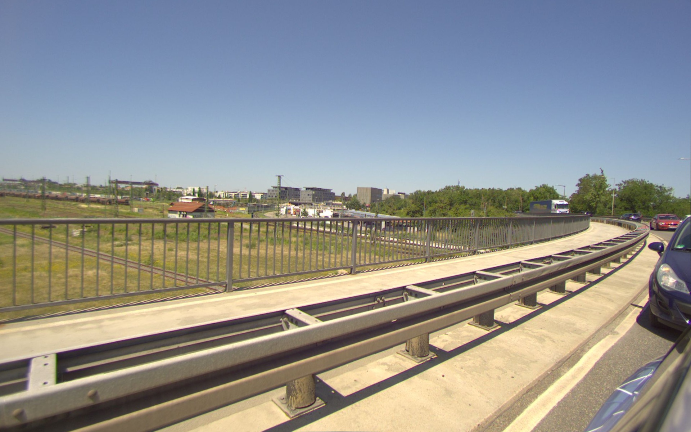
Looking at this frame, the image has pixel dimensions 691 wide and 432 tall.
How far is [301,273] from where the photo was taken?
4579 cm

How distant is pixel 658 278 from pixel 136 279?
1697 inches

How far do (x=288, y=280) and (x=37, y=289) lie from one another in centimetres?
2382

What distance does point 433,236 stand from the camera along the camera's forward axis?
8.13 m

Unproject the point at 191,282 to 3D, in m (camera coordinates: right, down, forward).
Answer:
(-15.80, 7.22, 37.77)

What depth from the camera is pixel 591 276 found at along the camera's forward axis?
291 inches

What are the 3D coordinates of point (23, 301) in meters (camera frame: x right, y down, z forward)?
(-26.68, 7.24, 30.01)

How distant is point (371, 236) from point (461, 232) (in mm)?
3337

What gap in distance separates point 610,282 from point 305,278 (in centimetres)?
3737

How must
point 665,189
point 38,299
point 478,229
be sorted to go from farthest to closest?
point 665,189
point 38,299
point 478,229

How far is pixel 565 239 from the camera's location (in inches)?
582

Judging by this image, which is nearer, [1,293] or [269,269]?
[1,293]

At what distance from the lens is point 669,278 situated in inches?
174

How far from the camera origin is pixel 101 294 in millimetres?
32645

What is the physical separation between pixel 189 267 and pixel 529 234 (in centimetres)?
4395

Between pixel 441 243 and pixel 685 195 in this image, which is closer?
pixel 441 243

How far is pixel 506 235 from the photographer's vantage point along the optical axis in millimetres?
10996

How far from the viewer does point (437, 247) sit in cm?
830

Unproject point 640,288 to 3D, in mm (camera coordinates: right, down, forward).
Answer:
(5636, 1378, 6716)

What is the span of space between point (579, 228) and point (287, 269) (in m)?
35.7

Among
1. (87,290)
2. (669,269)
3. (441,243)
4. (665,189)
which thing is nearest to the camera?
(669,269)

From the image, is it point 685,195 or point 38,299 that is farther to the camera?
point 685,195

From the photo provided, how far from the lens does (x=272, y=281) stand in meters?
40.3
